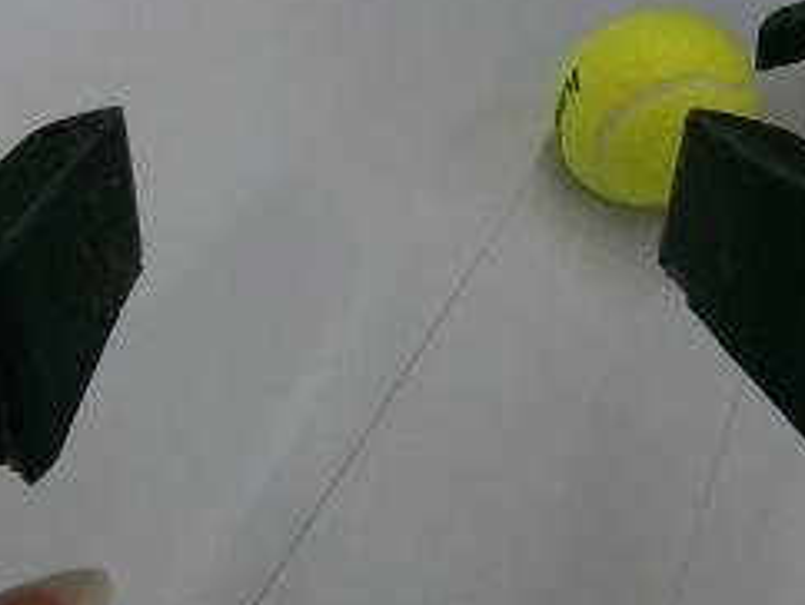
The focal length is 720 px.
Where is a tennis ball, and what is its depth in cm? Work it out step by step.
Pixel: (656, 68)
Edges: (574, 170), (720, 29)
Size in pixels = sqrt((720 - 574)^2 + (170 - 29)^2) = 203 px
Real size ≈ 6.3 cm
Distance = focal length * real size / size in pixels = 720 * 6.3 / 203 = 22.3 cm
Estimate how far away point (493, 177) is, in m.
0.27
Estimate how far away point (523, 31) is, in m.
0.32
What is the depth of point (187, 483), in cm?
18.7
